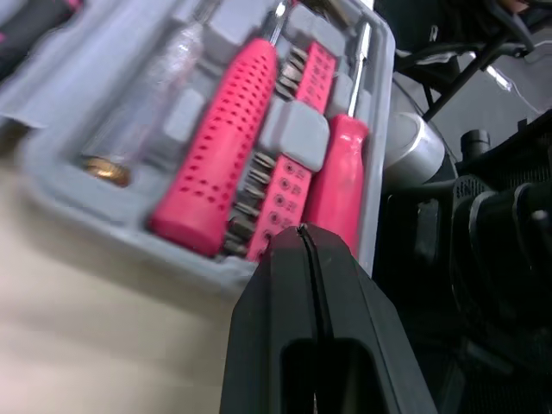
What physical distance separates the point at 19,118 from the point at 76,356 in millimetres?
68

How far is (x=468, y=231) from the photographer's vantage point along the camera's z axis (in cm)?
21.8

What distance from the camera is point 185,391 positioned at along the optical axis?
10.5cm

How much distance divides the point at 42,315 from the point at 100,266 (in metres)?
0.019

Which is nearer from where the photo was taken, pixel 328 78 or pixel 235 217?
pixel 235 217

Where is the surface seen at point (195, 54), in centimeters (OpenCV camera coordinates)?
(-2.9, -5.8, 13.0)

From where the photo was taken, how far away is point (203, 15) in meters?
0.138

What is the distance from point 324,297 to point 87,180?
72mm

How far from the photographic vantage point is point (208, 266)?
10.2cm

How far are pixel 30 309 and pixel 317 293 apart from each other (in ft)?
0.266

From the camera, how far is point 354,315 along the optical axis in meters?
0.061

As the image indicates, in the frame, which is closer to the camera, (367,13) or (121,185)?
(121,185)

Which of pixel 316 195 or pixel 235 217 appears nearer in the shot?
pixel 235 217

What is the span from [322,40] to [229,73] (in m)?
0.068

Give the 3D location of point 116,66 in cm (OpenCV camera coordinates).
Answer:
(-5.0, -4.6, 11.1)

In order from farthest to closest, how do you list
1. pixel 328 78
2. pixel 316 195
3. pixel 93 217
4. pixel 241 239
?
pixel 328 78 → pixel 316 195 → pixel 241 239 → pixel 93 217

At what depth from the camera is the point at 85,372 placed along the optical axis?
0.095 meters

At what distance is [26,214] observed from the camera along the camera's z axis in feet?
0.312

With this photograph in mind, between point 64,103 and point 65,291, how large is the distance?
0.055 meters

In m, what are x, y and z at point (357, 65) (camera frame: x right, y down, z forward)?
(0.048, -0.077, 0.186)

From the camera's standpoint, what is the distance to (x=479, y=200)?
23.3 centimetres

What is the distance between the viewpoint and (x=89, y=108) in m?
0.102

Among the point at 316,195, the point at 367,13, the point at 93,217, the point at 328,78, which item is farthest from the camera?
the point at 367,13
